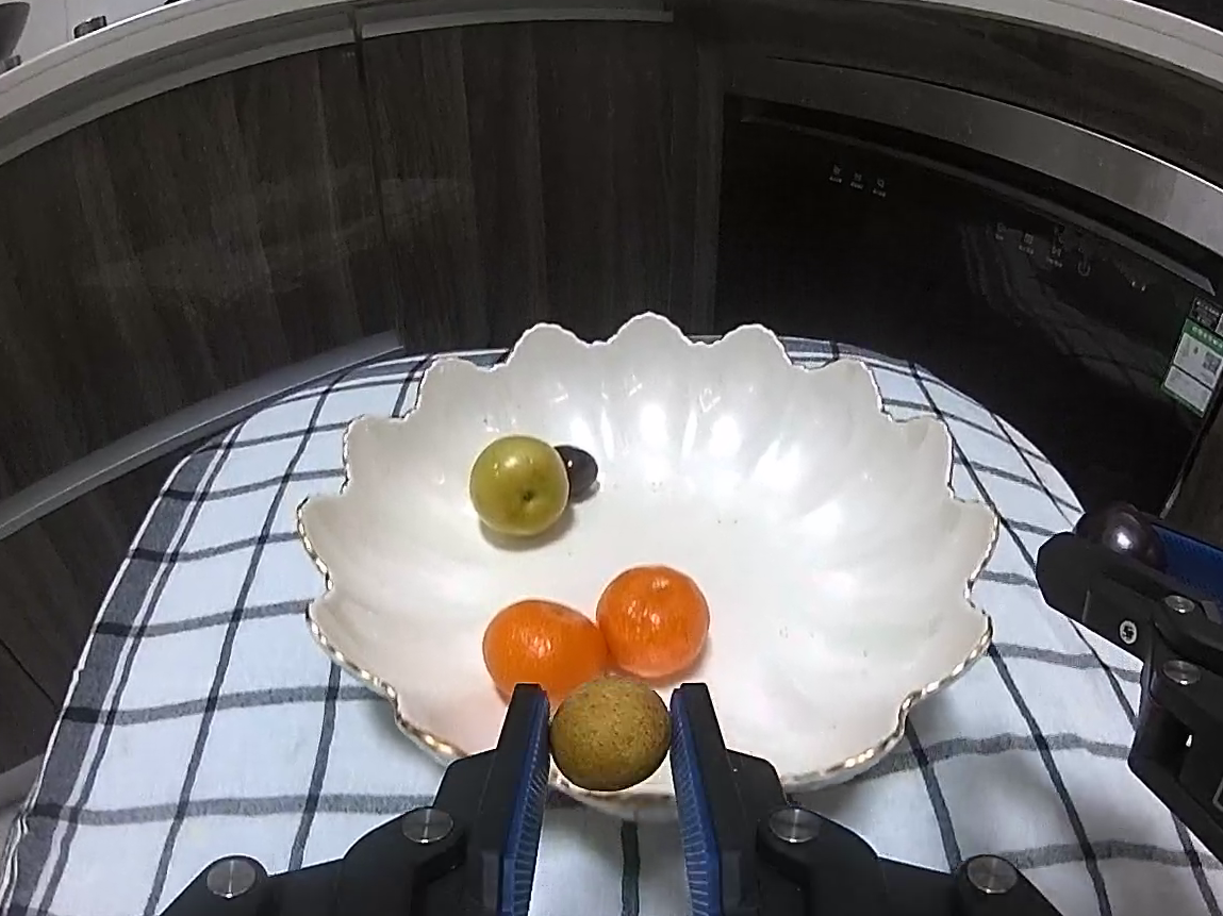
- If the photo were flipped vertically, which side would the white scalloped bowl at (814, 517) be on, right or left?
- Right.
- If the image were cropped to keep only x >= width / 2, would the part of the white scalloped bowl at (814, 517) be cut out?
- No.
